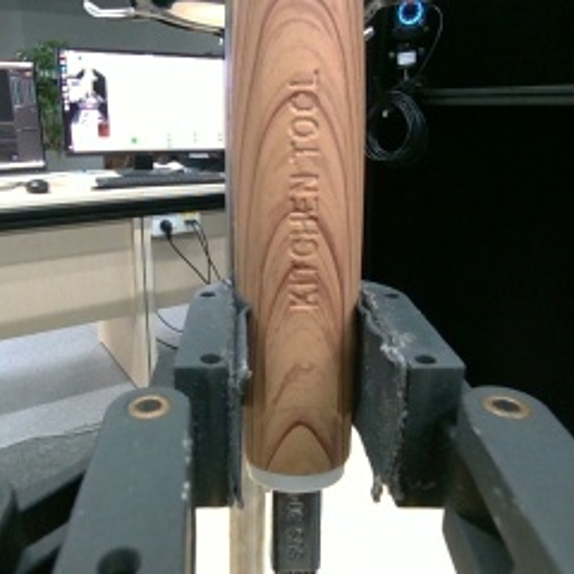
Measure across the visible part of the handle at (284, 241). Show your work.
Real size ~ 2.5 cm
Endpoints: (233, 241), (359, 241)
Size in pixels = 359 - 233 = 126 px
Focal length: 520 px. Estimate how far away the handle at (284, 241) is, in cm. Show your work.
Distance from the camera = focal length * real size / size in pixels = 520 * 2.5 / 126 = 10.3 cm
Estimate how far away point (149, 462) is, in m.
0.064
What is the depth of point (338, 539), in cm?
46.2
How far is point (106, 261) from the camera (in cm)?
167.1
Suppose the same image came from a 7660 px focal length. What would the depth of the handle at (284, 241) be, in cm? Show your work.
Distance from the camera = focal length * real size / size in pixels = 7660 * 2.5 / 126 = 152.0 cm
